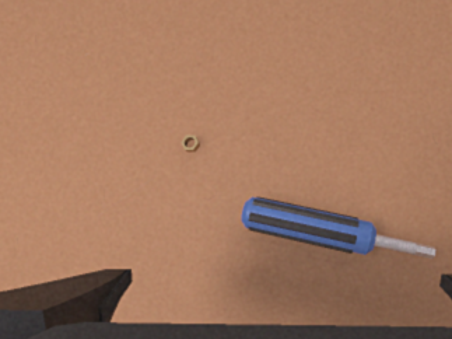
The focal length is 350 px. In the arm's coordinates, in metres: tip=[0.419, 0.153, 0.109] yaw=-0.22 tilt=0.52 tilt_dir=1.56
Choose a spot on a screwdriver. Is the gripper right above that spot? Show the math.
Screwdriver: pixel (322, 229)
Going straight down, the gripper lands at: (293, 276)
Offset right in the picture ≈ 0.016 m
Offset up in the picture ≈ 0.025 m
Picture right, in the arm's axes = (cos(yaw), sin(yaw)) = (cos(-0.22), sin(-0.22)) = (0.976, -0.218)
Picture up, in the arm's axes = (-sin(yaw), cos(yaw)) = (0.218, 0.976)
Move = offset right × picture right + offset up × picture up = 0.016 × (0.976, -0.218) + 0.025 × (0.218, 0.976) = (0.021, 0.021) m
Target = tip + move = (0.419, 0.153) + (0.021, 0.021) = (0.440, 0.174) m
Distance to move = √(0.021² + 0.021²) = 0.030 m
Lined up (within 0.02 m)? 0.030 ≥ 0.02, so no
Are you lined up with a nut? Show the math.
Nut: pixel (186, 140)
Going straight down, the gripper lands at: (293, 276)
Offset right in the picture ≈ -0.068 m
Offset up in the picture ≈ 0.082 m
Picture right, in the arm's axes = (cos(yaw), sin(yaw)) = (cos(-0.22), sin(-0.22)) = (0.976, -0.218)
Picture up, in the arm's axes = (-sin(yaw), cos(yaw)) = (0.218, 0.976)
Move = offset right × picture right + offset up × picture up = -0.068 × (0.976, -0.218) + 0.082 × (0.218, 0.976) = (-0.048, 0.095) m
Target = tip + move = (0.419, 0.153) + (-0.048, 0.095) = (0.371, 0.248) m
Distance to move = √((-0.048)² + 0.095²) = 0.106 m
Lined up (within 0.02 m)? 0.106 ≥ 0.02, so no
